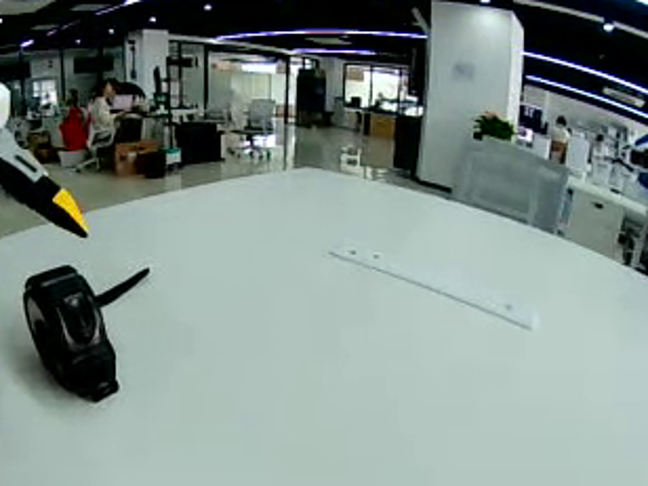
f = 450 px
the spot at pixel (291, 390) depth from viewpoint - 0.33 m
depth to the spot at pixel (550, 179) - 1.53 m
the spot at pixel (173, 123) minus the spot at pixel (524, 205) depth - 3.40 m
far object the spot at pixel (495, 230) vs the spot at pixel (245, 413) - the spot at pixel (495, 230)
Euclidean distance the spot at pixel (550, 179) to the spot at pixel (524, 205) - 0.15 m
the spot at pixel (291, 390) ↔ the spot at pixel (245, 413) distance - 0.05 m
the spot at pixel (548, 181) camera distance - 1.54 m
